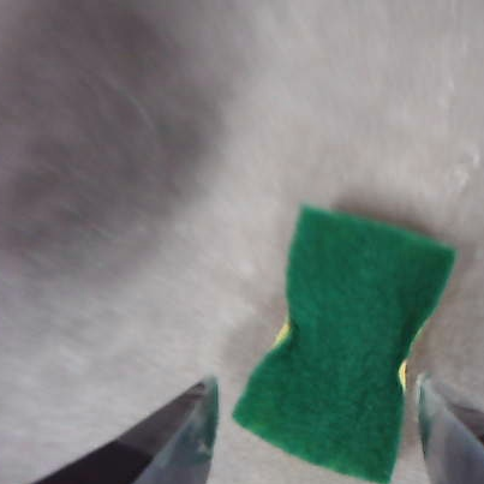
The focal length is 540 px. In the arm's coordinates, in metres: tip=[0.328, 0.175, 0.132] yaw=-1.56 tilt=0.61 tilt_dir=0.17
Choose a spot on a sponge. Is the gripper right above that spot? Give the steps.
Sponge: pixel (366, 279)
Going straight down, the gripper lands at: (341, 399)
Error right in the image ≈ 0.011 m
Error up in the image ≈ 0.048 m
Image right, in the arm's axes = (cos(yaw), sin(yaw)) = (cos(-1.56), sin(-1.56)) = (0.011, -1.000)
Image up, in the arm's axes = (-sin(yaw), cos(yaw)) = (1.000, 0.011)
Move = error right · image right + error up · image up = 0.011 · (0.011, -1.000) + 0.048 · (1.000, 0.011) = (0.048, -0.010) m
Goal = tip + move = (0.328, 0.175) + (0.048, -0.010) = (0.376, 0.165) m
Length of the move = √(0.048² + (-0.010)²) = 0.049 m
Lined up (within 0.02 m)? 0.049 ≥ 0.02, so no
